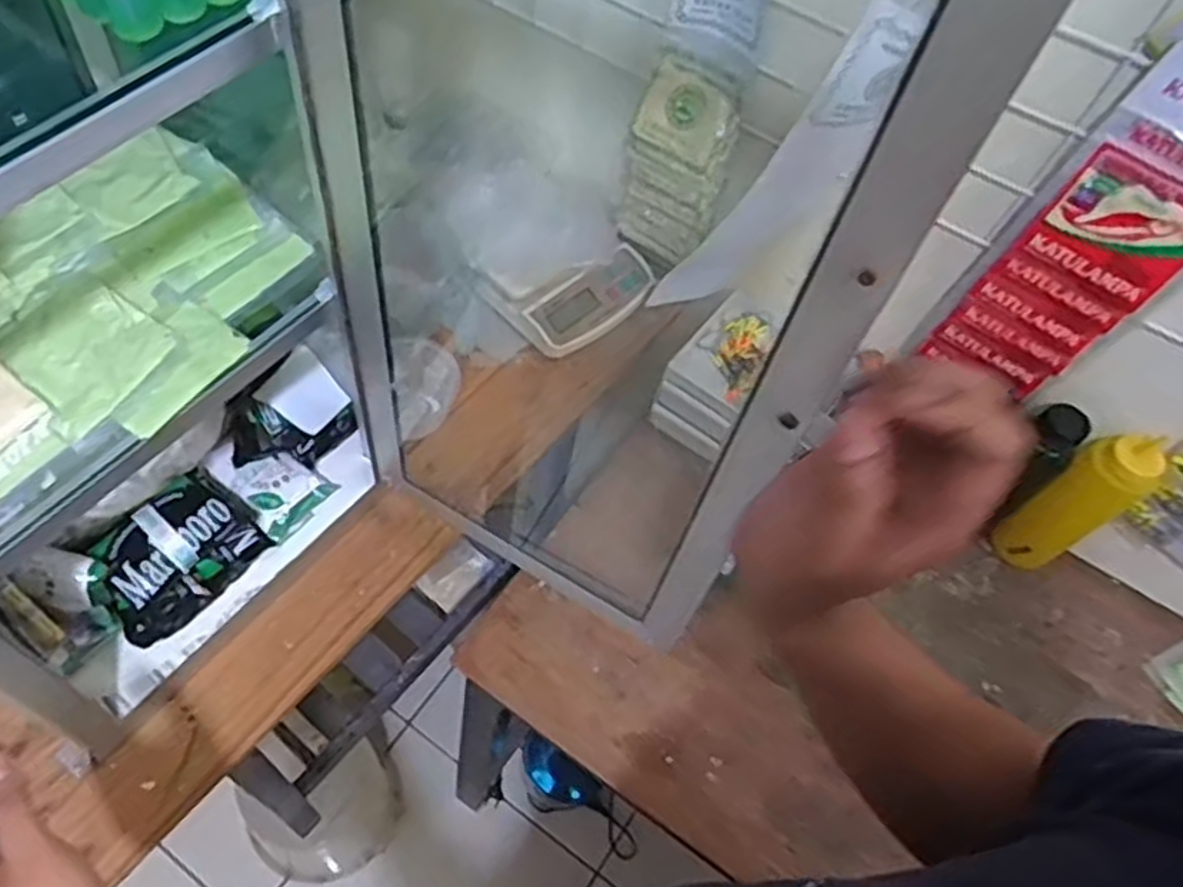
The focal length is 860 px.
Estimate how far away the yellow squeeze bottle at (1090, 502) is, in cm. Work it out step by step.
Edge pixels: (992, 553), (1164, 438)
Actual size ≈ 19.5 cm
Size in the image = sqrt((1164 - 992)^2 + (553 - 438)^2) = 207 px
Distance = focal length * actual size / size in the image = 860 * 19.5 / 207 = 81.0 cm
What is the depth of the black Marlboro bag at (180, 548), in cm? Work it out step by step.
Edge pixels: (107, 612), (241, 503)
Actual size ≈ 13.8 cm
Size in the image = sqrt((241 - 107)^2 + (612 - 503)^2) = 173 px
Distance = focal length * actual size / size in the image = 860 * 13.8 / 173 = 68.6 cm
